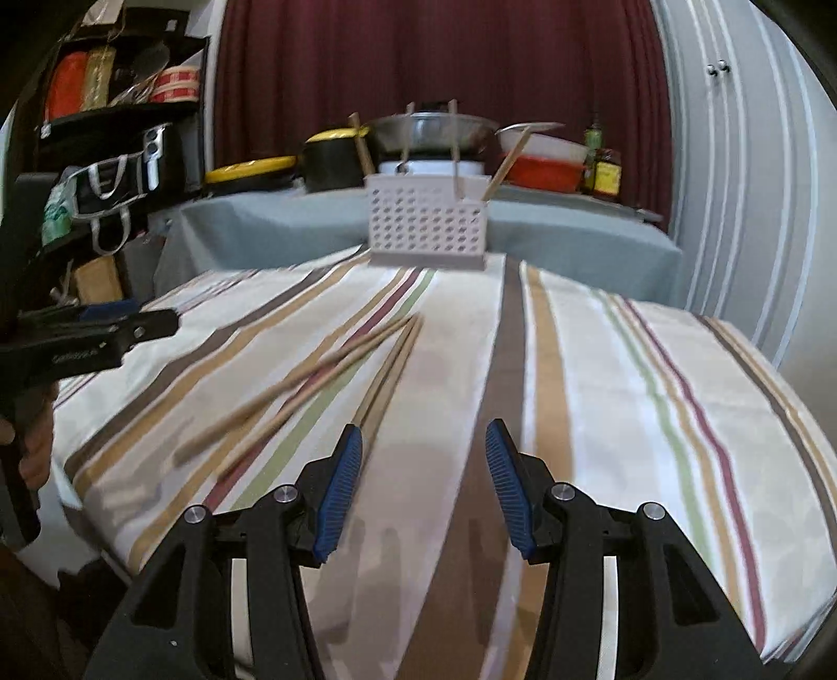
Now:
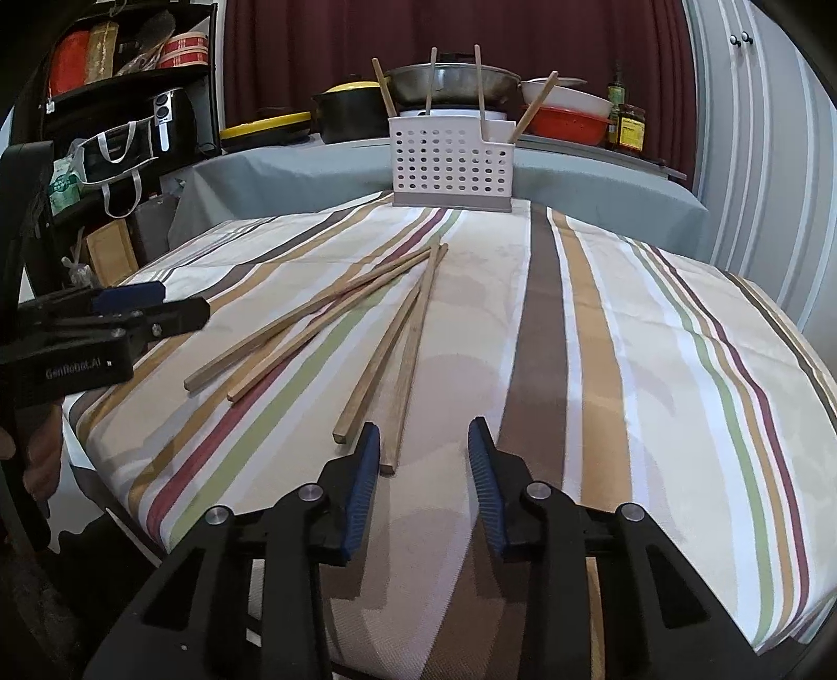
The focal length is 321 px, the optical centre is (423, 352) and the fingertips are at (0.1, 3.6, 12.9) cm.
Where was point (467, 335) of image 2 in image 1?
[428, 421]
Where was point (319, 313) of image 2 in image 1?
[294, 392]
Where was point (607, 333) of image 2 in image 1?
[566, 410]
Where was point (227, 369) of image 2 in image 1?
[209, 447]
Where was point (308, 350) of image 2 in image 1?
[283, 432]
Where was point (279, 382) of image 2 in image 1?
[256, 465]
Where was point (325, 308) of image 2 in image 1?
[299, 387]
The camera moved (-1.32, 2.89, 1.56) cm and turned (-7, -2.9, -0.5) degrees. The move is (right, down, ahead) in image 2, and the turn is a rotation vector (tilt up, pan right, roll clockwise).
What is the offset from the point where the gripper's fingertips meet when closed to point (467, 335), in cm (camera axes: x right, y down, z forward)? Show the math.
Match in image 1: (428, 421)
Lens distortion: small
Without the rotation = (428, 421) rotated by (7, 2.9, 0.5) degrees = (444, 381)
Disparity in y = 381 - 335 = 46 px
Pixels from centre = 381 - 352 = 29 px
Depth = (focal length * move down - pixels from centre * move ahead) / disparity = (321 * 2.89 - 29 * 1.56) / 46 = (927.69 - 45.24) / 46 = 882.45 / 46 = 19.2 cm
Right of the camera = (x - centre x) * depth / focal length = (467 - 423) * 19.2 / 321 = 2.6 cm
Down from the camera = (y - centre y) * depth / focal length = (335 - 352) * 19.2 / 321 = -1.0 cm
Offset = (right, down, depth) - fingertips = (2.6, -1.0, 19.2) - (0.1, 3.6, 12.9) = (2.5, -4.6, 6.3) cm
Is that point where the fingertips would close? no
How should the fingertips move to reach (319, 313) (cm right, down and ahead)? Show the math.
Match in image 1: (294, 392)
Lens distortion: too large to triangulate
Depth by eye: about 21.6 cm
Right of the camera: about -7.3 cm
Down from the camera: about -2.8 cm
Offset = (right, down, depth) - fingertips = (-7.3, -2.8, 21.6) - (0.1, 3.6, 12.9) = (-7.4, -6.4, 8.7) cm
Is that point where the fingertips would close? no
